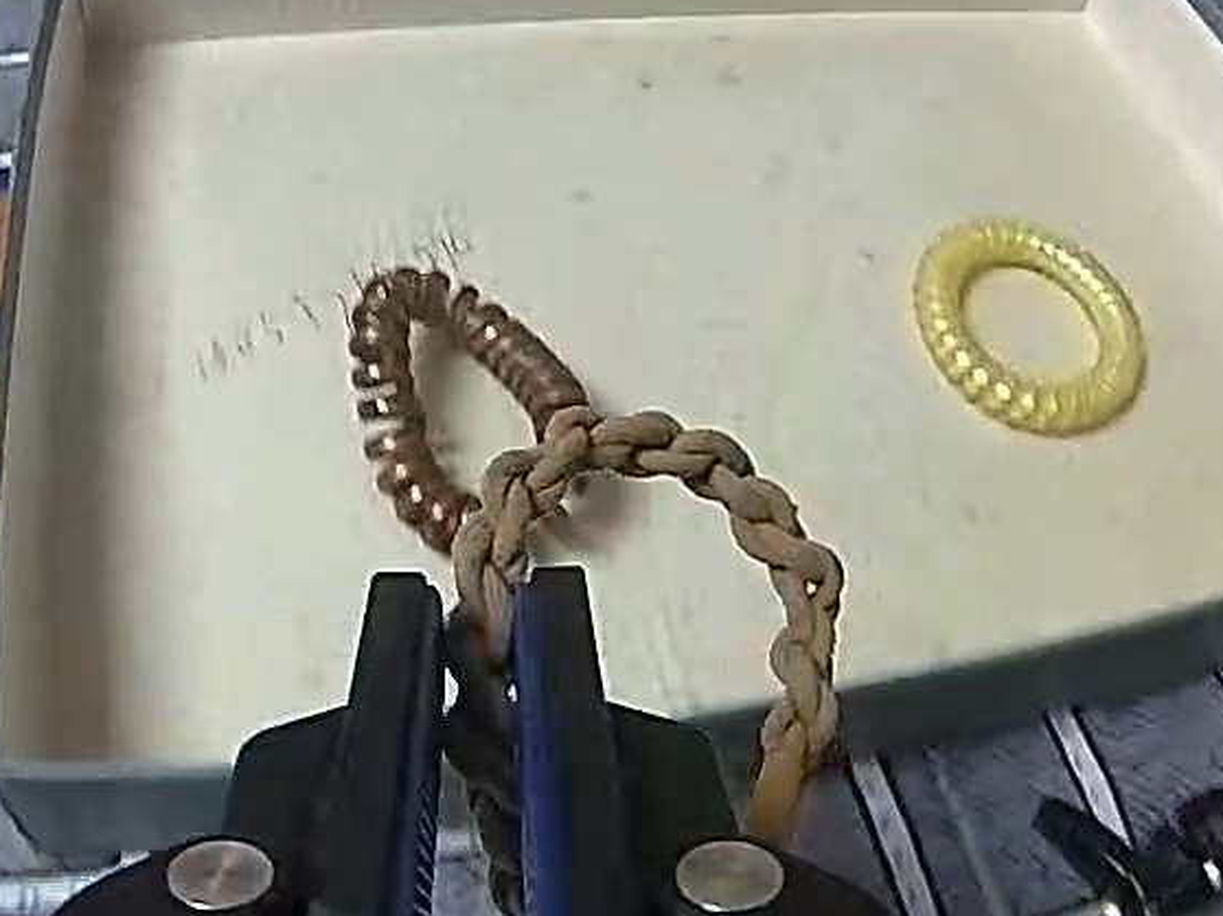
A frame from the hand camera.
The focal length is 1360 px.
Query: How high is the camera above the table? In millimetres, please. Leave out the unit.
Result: 203
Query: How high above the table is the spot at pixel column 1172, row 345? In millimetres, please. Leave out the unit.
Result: 0
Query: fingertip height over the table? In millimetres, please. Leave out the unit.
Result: 86
